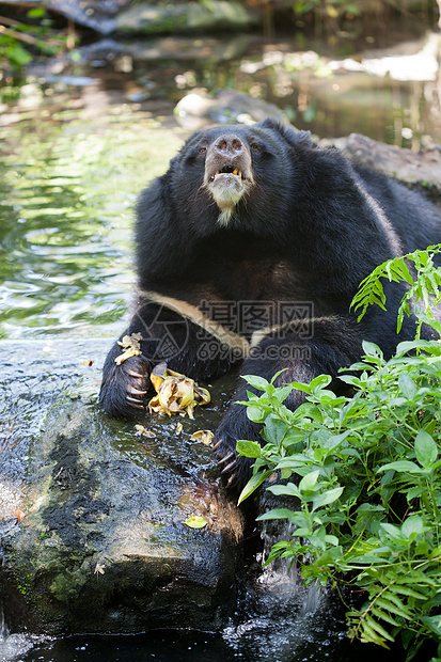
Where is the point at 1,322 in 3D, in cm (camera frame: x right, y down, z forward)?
(-134, -5, 448)

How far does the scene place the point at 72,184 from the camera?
7016 mm

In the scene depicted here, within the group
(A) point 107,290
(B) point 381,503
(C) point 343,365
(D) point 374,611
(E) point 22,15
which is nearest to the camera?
(D) point 374,611

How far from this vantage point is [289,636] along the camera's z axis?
2.68 metres

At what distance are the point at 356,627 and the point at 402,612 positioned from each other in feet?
0.86

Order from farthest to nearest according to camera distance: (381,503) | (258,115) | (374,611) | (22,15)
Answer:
(22,15) > (258,115) > (381,503) > (374,611)

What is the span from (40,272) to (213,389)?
2.15 metres

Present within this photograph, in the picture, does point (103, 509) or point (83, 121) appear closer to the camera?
point (103, 509)

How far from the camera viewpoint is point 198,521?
2814 millimetres

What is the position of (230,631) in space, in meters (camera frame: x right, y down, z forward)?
(0.04, 1.12, 2.72)

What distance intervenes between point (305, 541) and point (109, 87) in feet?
31.9

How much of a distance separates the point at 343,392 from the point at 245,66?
34.1ft

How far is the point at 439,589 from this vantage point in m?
2.00

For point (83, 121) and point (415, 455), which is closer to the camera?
point (415, 455)

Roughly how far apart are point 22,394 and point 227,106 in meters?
6.27

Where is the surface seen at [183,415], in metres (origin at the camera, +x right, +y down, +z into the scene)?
(-0.17, 0.39, 3.36)

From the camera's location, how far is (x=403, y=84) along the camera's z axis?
11.4 meters

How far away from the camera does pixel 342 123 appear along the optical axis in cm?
930

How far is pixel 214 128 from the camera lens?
3625 mm

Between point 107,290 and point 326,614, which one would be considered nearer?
point 326,614

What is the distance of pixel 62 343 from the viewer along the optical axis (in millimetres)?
4105

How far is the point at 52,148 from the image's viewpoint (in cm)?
810

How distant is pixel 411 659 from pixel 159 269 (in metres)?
2.13
